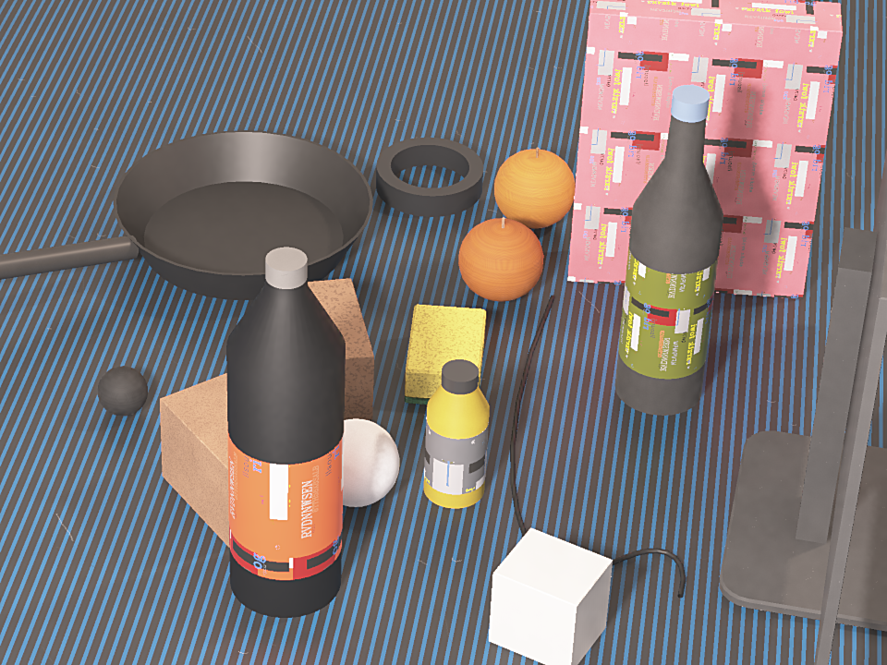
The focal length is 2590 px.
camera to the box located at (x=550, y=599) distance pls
194 cm.

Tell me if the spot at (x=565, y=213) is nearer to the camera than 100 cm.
No.

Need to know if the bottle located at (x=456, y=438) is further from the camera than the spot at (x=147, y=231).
No.

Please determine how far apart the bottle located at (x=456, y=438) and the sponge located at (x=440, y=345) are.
18 cm.

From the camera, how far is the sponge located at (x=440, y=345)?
224 cm.

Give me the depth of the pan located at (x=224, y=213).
245 cm.

